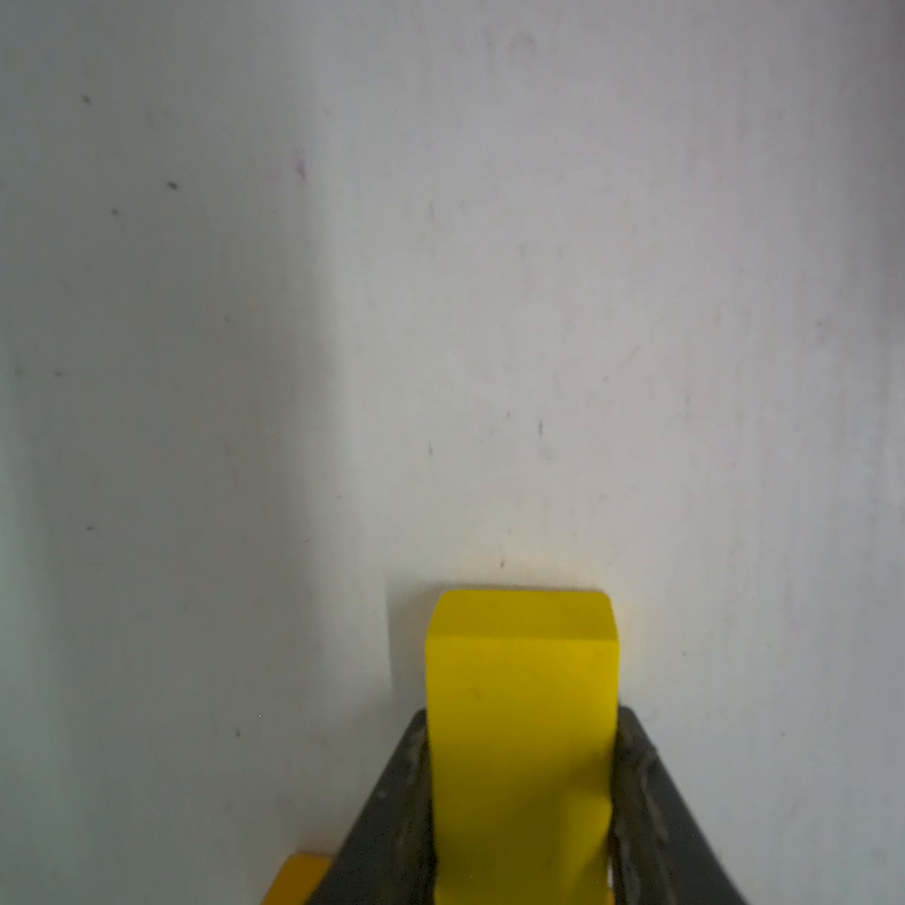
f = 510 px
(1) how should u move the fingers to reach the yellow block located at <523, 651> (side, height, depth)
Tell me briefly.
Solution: Approximately 0.1 centimeters to the left, 2.7 centimeters up and 0.7 centimeters back.
